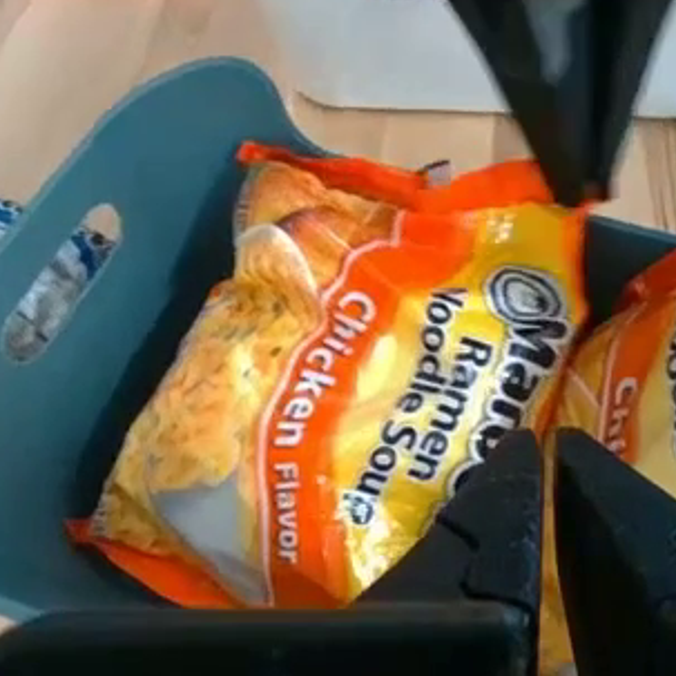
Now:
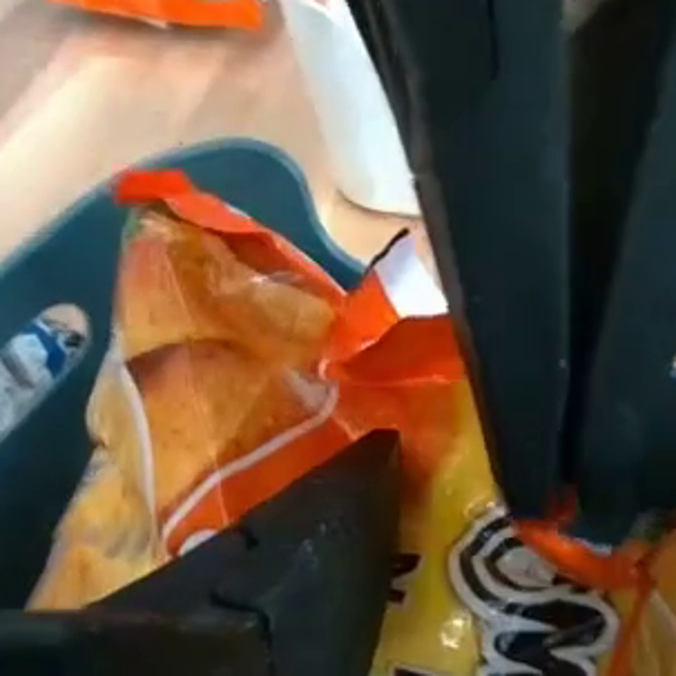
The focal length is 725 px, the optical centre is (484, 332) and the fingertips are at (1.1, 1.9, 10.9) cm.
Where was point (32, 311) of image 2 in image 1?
[81, 213]
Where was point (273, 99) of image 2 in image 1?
[226, 8]
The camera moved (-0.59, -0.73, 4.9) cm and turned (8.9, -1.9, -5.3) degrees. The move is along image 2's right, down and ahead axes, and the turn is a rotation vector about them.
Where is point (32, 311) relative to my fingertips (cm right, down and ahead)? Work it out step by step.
Match in image 1: (81, 213)
Lens distortion: small
Without the rotation = (81, 213) rotated by (-8.9, 1.9, 5.3) degrees = (125, 293)
Parallax in x = 125 − 32 = 93 px
Pixels from centre = 125 − 484 = -359 px
Depth = (focal length × move right − pixels from centre × move ahead) ÷ parallax = (725 × (-0.59) − (-359) × 4.9) ÷ 93 = (-427.75 − (-1759.1)) ÷ 93 = 1331.35 ÷ 93 = 14.3 cm
Right of the camera = (x − centre x) × depth ÷ focal length = (32 − 484) × 14.3 ÷ 725 = -8.9 cm
Down from the camera = (y − centre y) × depth ÷ focal length = (311 − 332) × 14.3 ÷ 725 = -0.4 cm
Offset = (right, down, depth) − fingertips = (-8.9, -0.4, 14.3) − (1.1, 1.9, 10.9) = (-10.0, -2.3, 3.4) cm
Between the fingers? no
